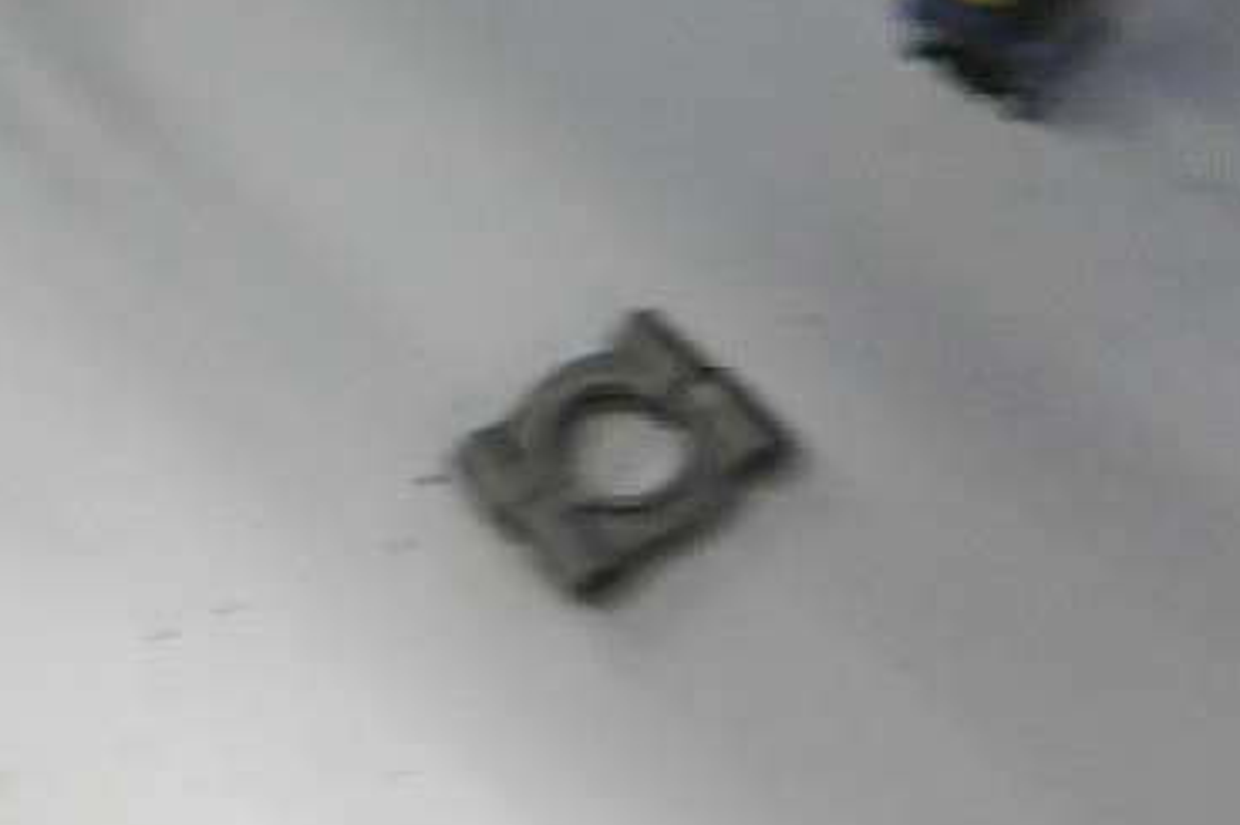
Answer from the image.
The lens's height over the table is 292 mm.
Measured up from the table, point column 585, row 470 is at 0 mm.
